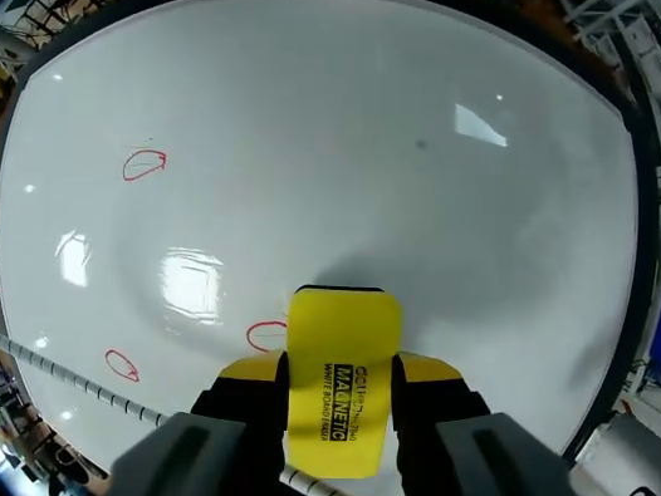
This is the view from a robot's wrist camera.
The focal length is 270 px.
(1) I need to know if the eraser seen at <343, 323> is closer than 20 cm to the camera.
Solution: yes
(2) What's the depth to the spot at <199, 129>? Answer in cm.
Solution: 13.9 cm
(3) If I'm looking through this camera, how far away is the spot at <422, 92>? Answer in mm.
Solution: 138 mm
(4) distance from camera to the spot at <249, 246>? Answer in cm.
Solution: 14.5 cm
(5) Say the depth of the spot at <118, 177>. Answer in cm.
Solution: 14.0 cm
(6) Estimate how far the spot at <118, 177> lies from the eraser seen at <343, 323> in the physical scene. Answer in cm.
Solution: 18.0 cm
